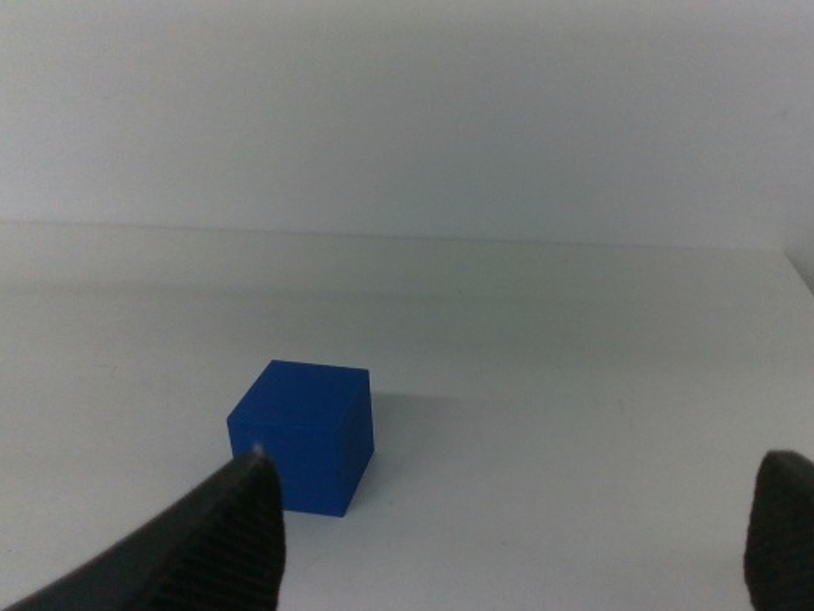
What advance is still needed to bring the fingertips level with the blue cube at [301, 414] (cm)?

20.5 centimetres

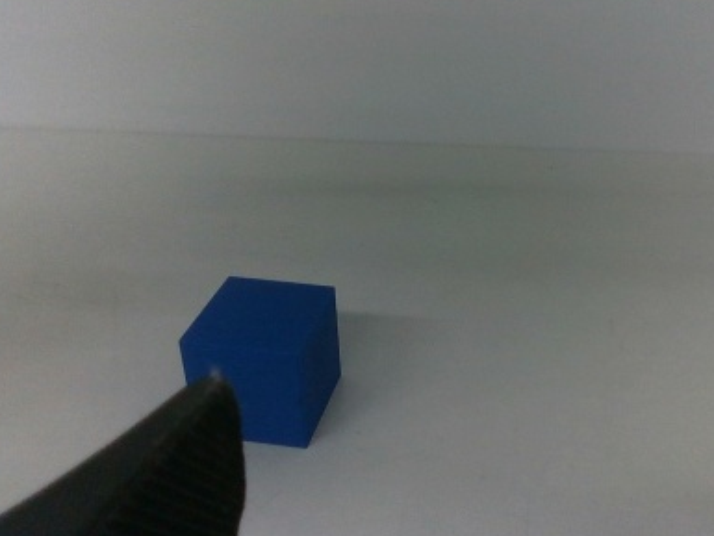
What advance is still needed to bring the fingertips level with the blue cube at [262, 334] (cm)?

20.6 centimetres

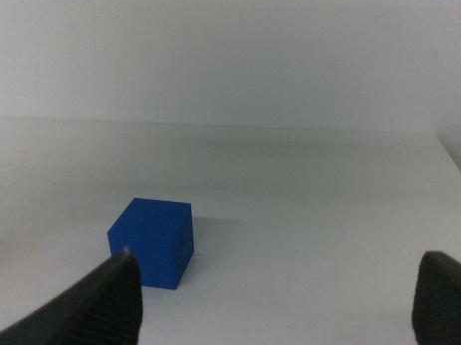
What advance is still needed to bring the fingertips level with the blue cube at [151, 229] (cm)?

20.7 centimetres

